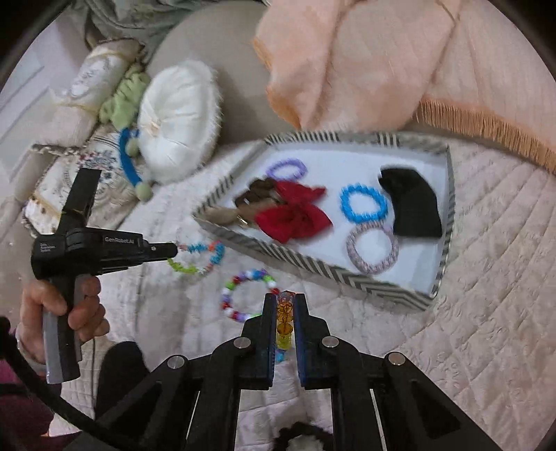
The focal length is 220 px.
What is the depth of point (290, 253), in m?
0.20
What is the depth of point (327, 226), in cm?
22.9
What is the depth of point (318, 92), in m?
0.33
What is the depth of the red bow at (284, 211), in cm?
25.5
